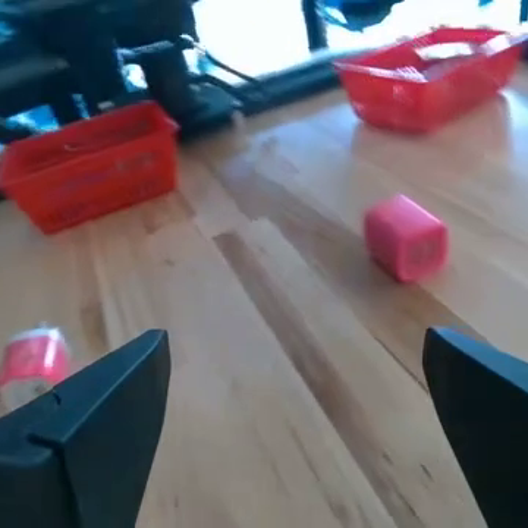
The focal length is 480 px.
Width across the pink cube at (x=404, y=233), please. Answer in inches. 2.0 inches
